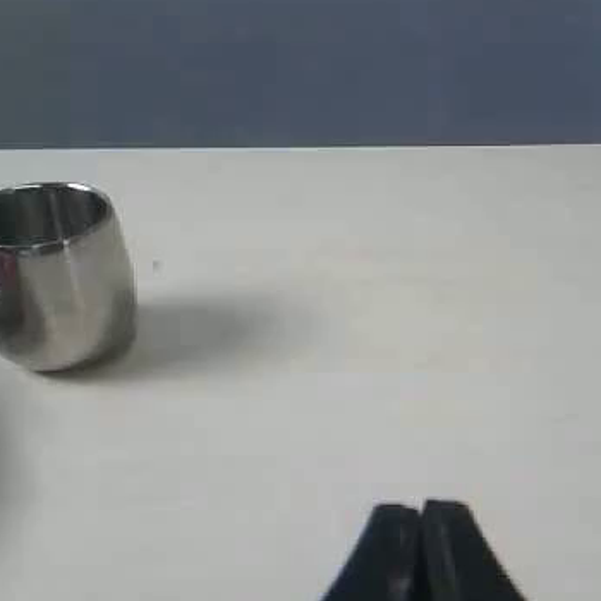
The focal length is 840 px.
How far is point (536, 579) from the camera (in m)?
0.33
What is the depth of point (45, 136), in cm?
86.5
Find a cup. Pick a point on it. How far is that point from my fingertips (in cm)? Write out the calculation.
Where the fingertips would meet: at (421, 562), depth ≈ 12.0 cm
Cup: at (47, 279), depth ≈ 38.3 cm
Forward = object depth - fingertip depth = 38.3 - 12.0 = 26.3 cm
Right of the fingertips ≈ -17.0 cm
Down from the fingertips ≈ -5.8 cm
Total distance = √(forward² + right² + down²) = √(26.3² + (-17.0)² + (-5.8)²) = 31.8 cm
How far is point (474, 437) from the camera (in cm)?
39.7
